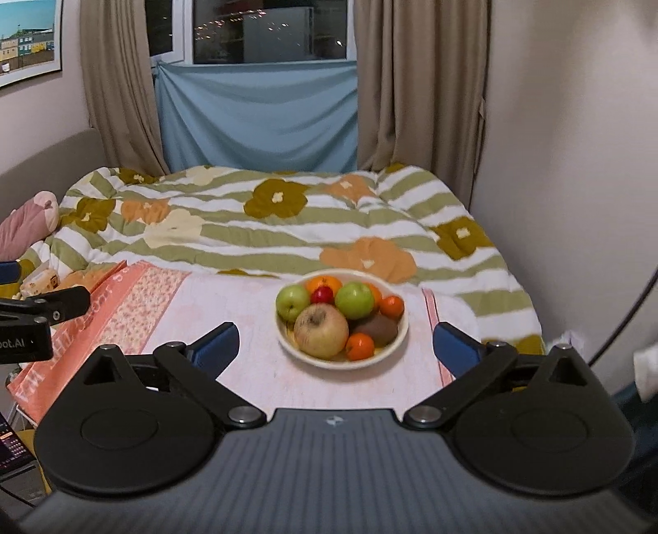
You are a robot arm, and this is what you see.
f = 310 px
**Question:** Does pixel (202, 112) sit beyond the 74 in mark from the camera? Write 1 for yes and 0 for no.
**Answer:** 0

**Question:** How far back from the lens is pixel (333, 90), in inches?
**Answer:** Depth: 56.4 in.

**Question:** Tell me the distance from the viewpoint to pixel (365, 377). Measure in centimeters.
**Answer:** Around 38.9 cm.

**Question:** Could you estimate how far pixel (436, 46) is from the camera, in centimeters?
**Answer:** Pixel (436, 46) sits about 109.3 cm away.

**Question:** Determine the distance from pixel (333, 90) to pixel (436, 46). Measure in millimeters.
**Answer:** Close to 579 mm.

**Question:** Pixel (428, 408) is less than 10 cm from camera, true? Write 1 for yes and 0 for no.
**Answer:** 1

